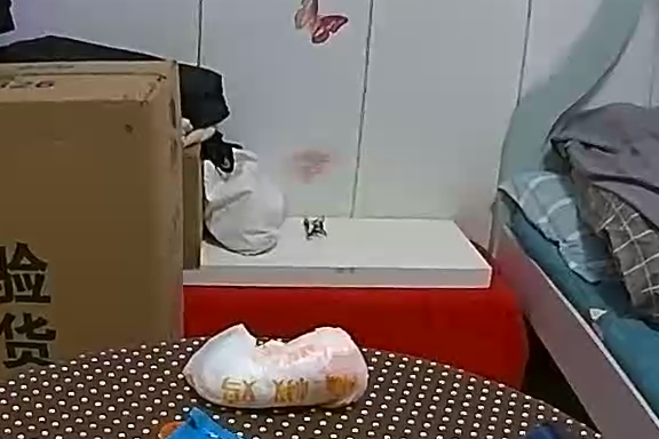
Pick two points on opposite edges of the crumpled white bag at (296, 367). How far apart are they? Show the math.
True size ~ 13.4 cm
Endpoints: (184, 367), (367, 367)
Size in pixels = 367 - 184 = 183 px
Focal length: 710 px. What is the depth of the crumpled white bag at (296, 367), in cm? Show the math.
Distance = focal length * true size / size in pixels = 710 * 13.4 / 183 = 52.0 cm
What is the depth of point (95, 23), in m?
1.589
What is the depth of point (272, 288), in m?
1.461
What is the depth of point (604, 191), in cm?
130.6
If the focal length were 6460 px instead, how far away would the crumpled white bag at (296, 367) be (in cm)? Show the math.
Distance = focal length * true size / size in pixels = 6460 * 13.4 / 183 = 473.0 cm
